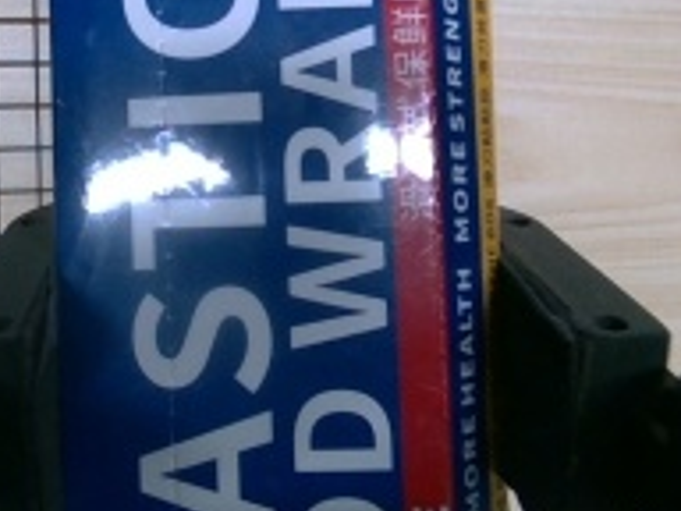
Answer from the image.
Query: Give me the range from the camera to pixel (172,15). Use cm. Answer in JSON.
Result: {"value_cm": 7.1}
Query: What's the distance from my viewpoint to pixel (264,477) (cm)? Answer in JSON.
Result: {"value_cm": 7.2}
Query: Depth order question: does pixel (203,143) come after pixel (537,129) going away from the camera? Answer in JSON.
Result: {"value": false}
